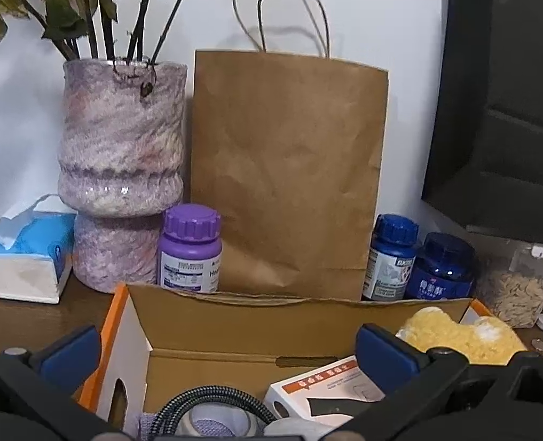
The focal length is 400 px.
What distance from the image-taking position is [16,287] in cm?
33.8

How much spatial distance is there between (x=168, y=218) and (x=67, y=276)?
143 mm

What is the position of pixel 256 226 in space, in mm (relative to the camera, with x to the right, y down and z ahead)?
(-16, 6, 418)

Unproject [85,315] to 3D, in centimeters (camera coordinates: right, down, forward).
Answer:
(-18.0, 9.3, 35.0)

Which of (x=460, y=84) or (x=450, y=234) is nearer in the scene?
(x=460, y=84)

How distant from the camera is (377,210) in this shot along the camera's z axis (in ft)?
1.633

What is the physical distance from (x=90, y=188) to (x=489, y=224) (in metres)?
0.402

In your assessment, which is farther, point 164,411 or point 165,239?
point 165,239

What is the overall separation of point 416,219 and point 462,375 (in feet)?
1.458

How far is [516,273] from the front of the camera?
0.415 metres

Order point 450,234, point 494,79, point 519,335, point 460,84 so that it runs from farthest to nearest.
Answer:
1. point 450,234
2. point 519,335
3. point 460,84
4. point 494,79

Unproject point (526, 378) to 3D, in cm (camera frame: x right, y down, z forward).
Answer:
(6.5, 3.8, 7.9)

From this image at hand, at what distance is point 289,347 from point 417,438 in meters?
0.286

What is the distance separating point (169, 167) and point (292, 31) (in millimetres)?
211

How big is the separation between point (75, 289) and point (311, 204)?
10.48 inches

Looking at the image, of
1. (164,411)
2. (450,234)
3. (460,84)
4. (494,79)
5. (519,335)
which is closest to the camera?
(164,411)

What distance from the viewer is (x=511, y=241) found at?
410mm

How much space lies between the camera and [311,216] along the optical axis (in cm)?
40.7

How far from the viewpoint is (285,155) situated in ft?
1.293

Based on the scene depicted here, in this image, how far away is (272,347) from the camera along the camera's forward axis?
0.332 metres

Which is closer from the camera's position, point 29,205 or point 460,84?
point 29,205

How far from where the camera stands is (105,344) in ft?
0.714

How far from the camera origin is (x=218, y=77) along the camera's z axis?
1.265ft
